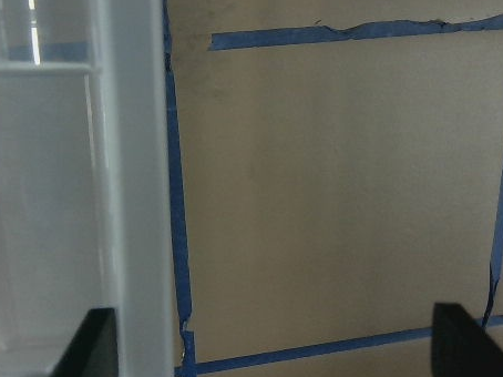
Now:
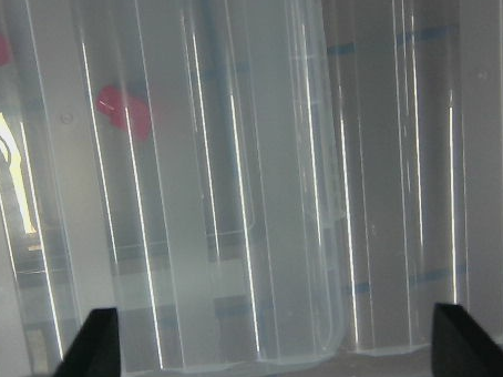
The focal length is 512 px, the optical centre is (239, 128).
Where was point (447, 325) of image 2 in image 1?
on the gripper
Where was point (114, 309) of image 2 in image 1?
on the gripper
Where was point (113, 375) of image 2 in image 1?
on the gripper
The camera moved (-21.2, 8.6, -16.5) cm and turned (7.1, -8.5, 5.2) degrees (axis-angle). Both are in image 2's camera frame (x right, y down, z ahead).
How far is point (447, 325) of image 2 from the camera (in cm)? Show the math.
Same point in image 1: it moves with the camera, so can't triangulate
Depth by eye ≈ 13.5 cm
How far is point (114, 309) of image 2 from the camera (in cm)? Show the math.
Same point in image 1: it moves with the camera, so can't triangulate
Depth by eye ≈ 14.5 cm
